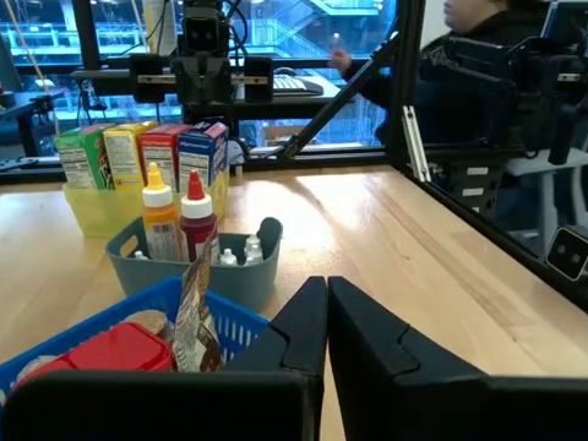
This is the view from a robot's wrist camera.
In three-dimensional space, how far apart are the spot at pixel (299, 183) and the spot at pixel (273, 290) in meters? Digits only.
0.33
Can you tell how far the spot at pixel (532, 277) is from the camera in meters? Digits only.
0.42
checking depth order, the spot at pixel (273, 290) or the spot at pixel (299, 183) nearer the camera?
spot at pixel (273, 290)
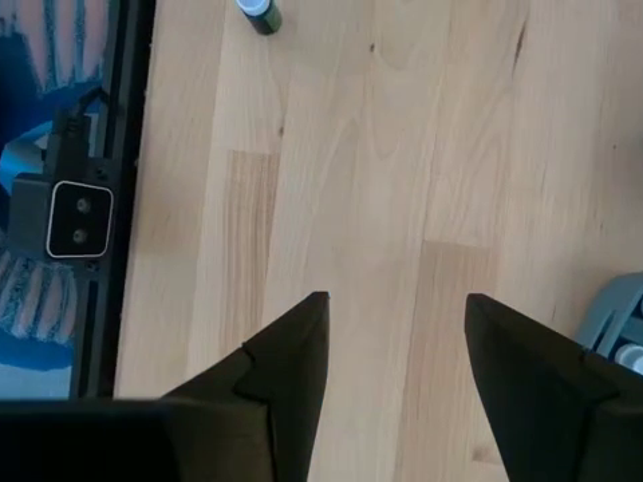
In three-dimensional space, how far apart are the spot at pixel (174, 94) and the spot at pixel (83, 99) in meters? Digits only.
0.05
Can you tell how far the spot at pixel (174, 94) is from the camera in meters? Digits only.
0.29
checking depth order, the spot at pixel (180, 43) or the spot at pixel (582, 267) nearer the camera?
spot at pixel (582, 267)
